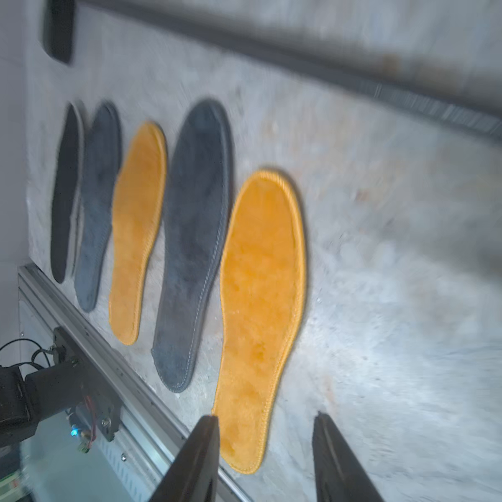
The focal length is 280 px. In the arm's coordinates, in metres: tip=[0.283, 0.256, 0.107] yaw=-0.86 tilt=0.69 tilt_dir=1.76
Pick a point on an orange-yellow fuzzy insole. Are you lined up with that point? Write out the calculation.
Orange-yellow fuzzy insole: pixel (263, 269)
Going straight down, the gripper lands at: (360, 332)
Gap right in the image ≈ -0.073 m
Gap up in the image ≈ 0.031 m
Image right, in the arm's axes = (cos(yaw), sin(yaw)) = (cos(-0.86), sin(-0.86)) = (0.652, -0.758)
Image up, in the arm's axes = (-sin(yaw), cos(yaw)) = (0.758, 0.652)
Move = gap right × image right + gap up × image up = -0.073 × (0.652, -0.758) + 0.031 × (0.758, 0.652) = (-0.024, 0.076) m
Target = tip + move = (0.283, 0.256) + (-0.024, 0.076) = (0.259, 0.332) m
Distance to move = √((-0.024)² + 0.076²) = 0.080 m
Lined up (within 0.02 m)? 0.080 ≥ 0.02, so no
